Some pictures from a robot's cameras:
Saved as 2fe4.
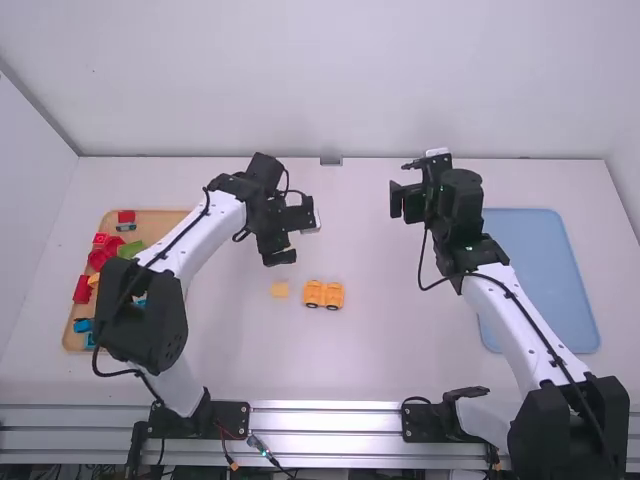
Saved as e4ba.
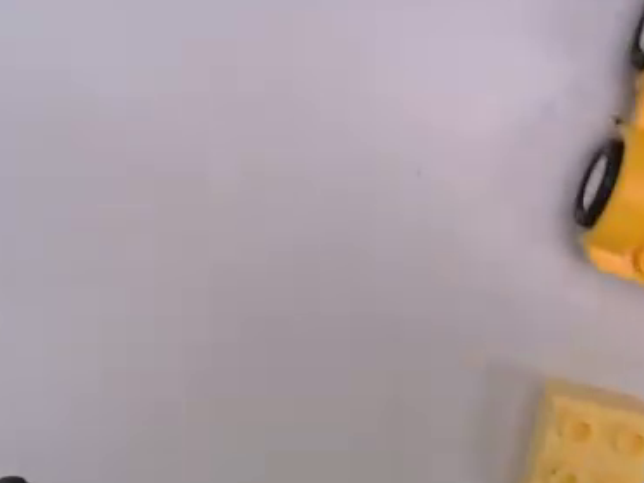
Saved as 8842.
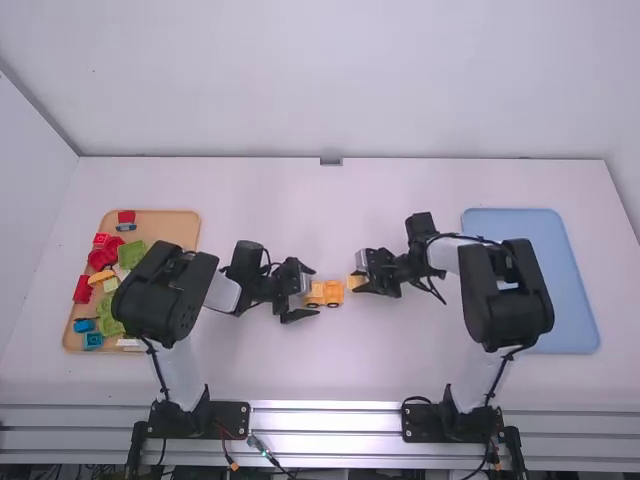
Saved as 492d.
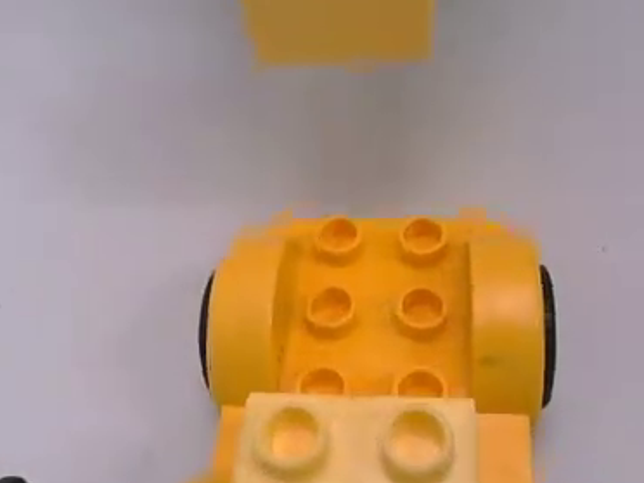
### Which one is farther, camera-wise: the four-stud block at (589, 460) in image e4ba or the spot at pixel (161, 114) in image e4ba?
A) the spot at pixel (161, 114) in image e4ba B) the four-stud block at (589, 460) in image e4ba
A

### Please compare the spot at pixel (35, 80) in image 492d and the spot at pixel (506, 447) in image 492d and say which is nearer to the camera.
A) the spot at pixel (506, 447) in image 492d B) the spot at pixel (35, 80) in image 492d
A

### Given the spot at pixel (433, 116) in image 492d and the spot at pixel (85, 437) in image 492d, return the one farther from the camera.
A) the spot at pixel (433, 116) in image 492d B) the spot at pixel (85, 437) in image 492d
A

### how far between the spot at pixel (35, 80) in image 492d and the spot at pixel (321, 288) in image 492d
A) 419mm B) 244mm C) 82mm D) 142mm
D

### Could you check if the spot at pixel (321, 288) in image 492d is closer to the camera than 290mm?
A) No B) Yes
B

